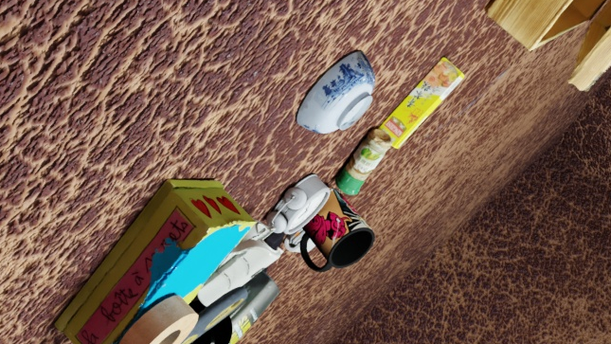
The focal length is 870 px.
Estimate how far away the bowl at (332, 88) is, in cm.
102.5
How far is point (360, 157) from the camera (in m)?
1.315
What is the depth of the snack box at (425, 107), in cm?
131.8
